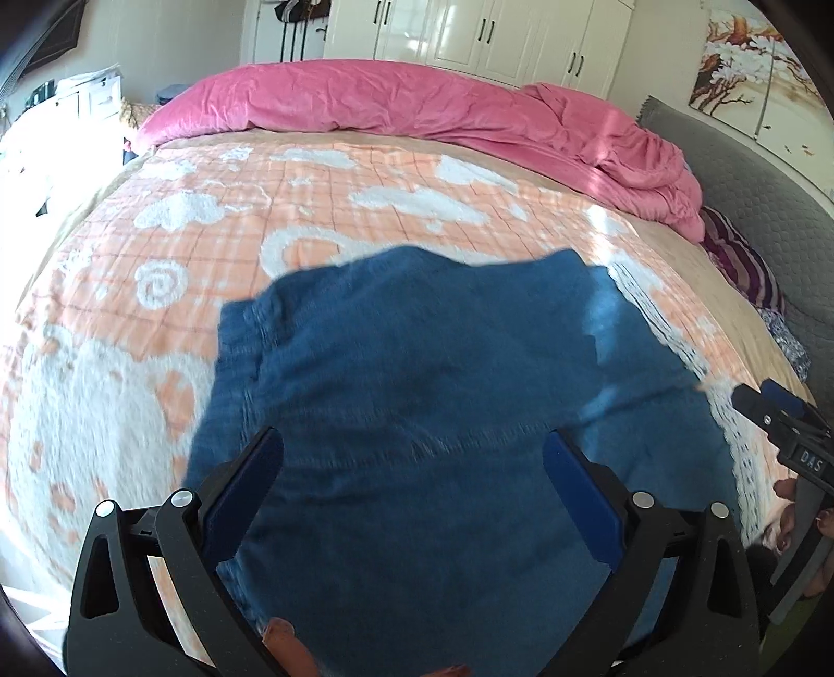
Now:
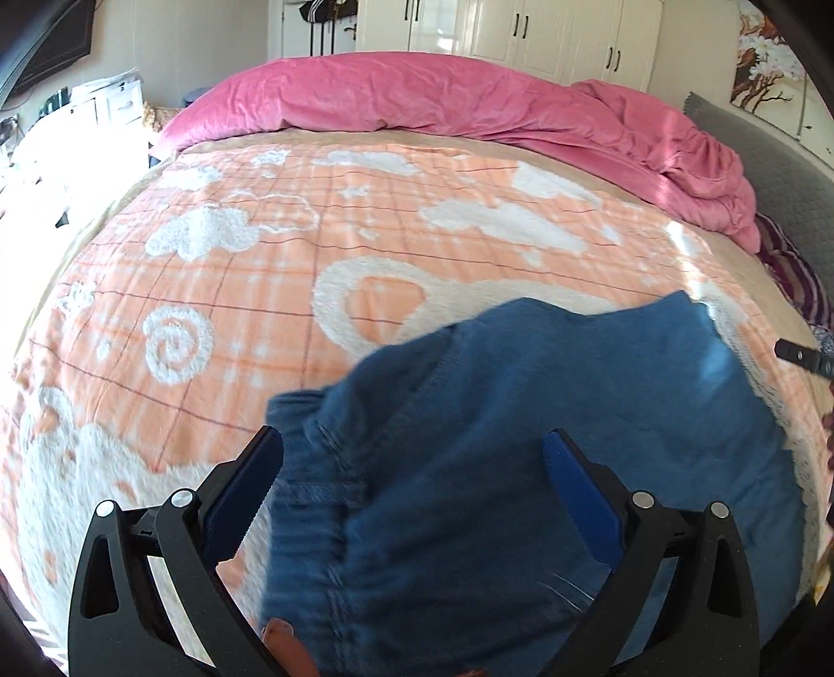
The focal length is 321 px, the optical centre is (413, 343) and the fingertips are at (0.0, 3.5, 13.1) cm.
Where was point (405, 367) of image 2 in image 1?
[310, 282]
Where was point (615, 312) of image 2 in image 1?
[501, 264]
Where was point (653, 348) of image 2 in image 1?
[532, 289]
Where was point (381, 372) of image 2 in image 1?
[293, 283]
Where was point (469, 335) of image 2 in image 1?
[357, 263]
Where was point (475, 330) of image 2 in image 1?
[362, 262]
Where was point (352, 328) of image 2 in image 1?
[284, 268]
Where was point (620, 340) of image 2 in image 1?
[500, 282]
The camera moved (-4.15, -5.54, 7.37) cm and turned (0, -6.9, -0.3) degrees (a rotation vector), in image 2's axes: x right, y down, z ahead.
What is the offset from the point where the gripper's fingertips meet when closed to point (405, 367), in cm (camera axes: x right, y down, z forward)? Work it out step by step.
Match in image 1: (310, 282)
Lens distortion: too large to triangulate
Depth by eye ~ 14.1 cm
Right of the camera = (x - centre x) * depth / focal length = (405 - 413) * 14.1 / 321 = -0.4 cm
Down from the camera = (y - centre y) * depth / focal length = (367 - 343) * 14.1 / 321 = 1.1 cm
From the fingertips = (right, down, depth) - fingertips = (-0.4, 1.1, 14.1) - (0.0, 3.5, 13.1) = (-0.4, -2.4, 1.0) cm
Would closing now pinch that exact spot? no
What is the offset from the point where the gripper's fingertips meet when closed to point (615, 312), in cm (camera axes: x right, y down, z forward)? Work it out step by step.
Match in image 1: (501, 264)
Lens distortion: too large to triangulate
Depth by eye ~ 22.9 cm
Right of the camera ~ 16.8 cm
Down from the camera ~ -2.6 cm
From the fingertips = (right, down, depth) - fingertips = (16.8, -2.6, 22.9) - (0.0, 3.5, 13.1) = (16.8, -6.1, 9.8) cm
Would closing now pinch that exact spot? no
